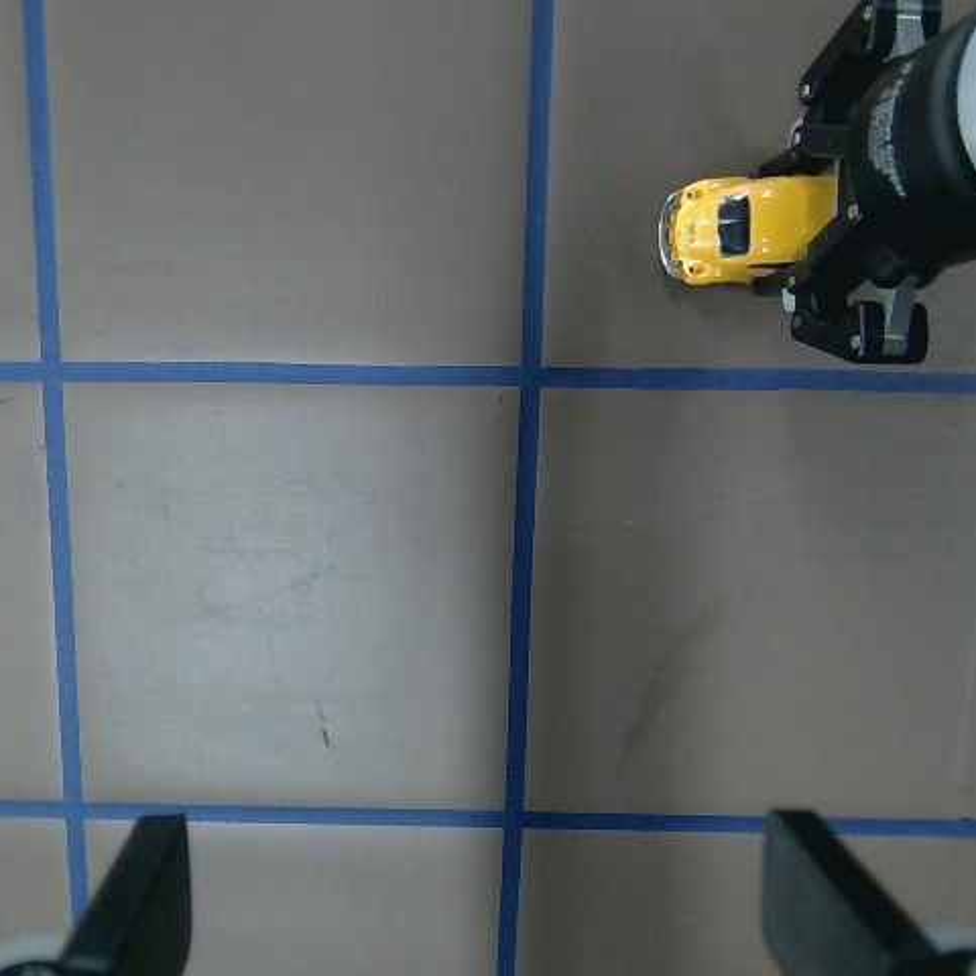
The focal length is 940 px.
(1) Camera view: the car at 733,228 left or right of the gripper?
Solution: right
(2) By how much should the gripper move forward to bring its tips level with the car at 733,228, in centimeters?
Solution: 24.8
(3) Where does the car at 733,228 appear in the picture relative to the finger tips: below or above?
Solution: above
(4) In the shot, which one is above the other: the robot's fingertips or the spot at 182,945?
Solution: the robot's fingertips
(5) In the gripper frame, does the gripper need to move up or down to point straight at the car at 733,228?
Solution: up
